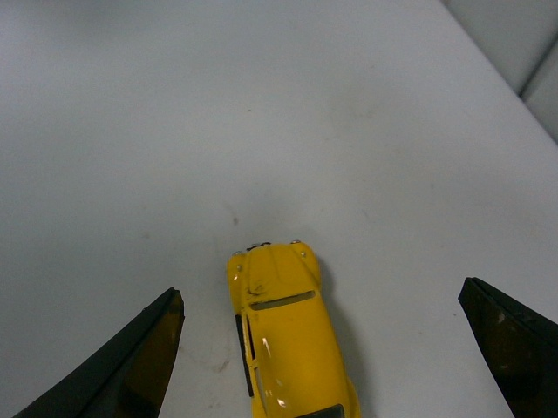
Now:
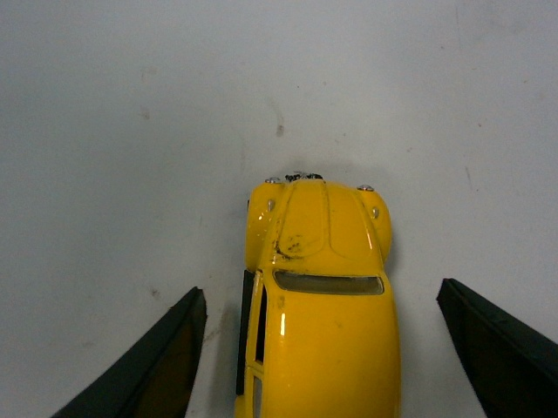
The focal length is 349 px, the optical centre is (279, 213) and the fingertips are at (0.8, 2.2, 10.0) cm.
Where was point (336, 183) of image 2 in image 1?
[276, 244]
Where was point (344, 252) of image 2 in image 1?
[289, 281]
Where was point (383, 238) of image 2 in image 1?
[312, 268]
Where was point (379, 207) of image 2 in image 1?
[305, 250]
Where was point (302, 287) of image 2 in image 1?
[267, 307]
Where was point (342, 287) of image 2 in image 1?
[291, 301]
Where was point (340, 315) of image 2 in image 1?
[290, 314]
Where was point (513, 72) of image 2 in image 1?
[376, 142]
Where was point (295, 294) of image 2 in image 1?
[263, 311]
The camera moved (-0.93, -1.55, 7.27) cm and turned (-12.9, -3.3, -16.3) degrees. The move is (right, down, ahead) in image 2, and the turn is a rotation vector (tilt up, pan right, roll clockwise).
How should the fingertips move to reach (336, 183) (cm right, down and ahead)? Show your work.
In image 1: (276, 244)
Lens distortion: small
Without the rotation = (276, 244) rotated by (12.9, 3.3, 16.3) degrees = (299, 167)
Parallax in x = 299 - 336 = -37 px
Pixels from centre = 299 - 279 = 20 px
Depth = (focal length * move right - pixels from centre * move ahead) / parallax = (349 * (-0.93) - 20 * 7.27) / (-37) = (-324.57 - 145.4) / (-37) = -469.97 / (-37) = 12.7 cm
Right of the camera = (x - centre x) * depth / focal length = (336 - 279) * 12.7 / 349 = 2.1 cm
Down from the camera = (y - centre y) * depth / focal length = (183 - 213) * 12.7 / 349 = -1.1 cm
Offset = (right, down, depth) - fingertips = (2.1, -1.1, 12.7) - (0.8, 2.2, 10.0) = (1.3, -3.3, 2.7) cm
If I closed now, would that point be between the fingertips? no
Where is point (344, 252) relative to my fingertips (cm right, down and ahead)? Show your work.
In image 1: (289, 281)
Lens distortion: small
Without the rotation = (289, 281) rotated by (12.9, 3.3, 16.3) degrees = (300, 206)
Parallax in y = 206 - 252 = -46 px
Pixels from centre = 206 - 213 = -7 px
Depth = (focal length * move down - pixels from centre * move ahead) / parallax = (349 * (-1.55) - (-7) * 7.27) / (-46) = (-540.95 - (-50.89)) / (-46) = -490.06 / (-46) = 10.7 cm
Right of the camera = (x - centre x) * depth / focal length = (344 - 279) * 10.7 / 349 = 2.0 cm
Down from the camera = (y - centre y) * depth / focal length = (252 - 213) * 10.7 / 349 = 1.2 cm
Offset = (right, down, depth) - fingertips = (2.0, 1.2, 10.7) - (0.8, 2.2, 10.0) = (1.2, -1.0, 0.7) cm
If I closed now, would that point be between the fingertips? maybe
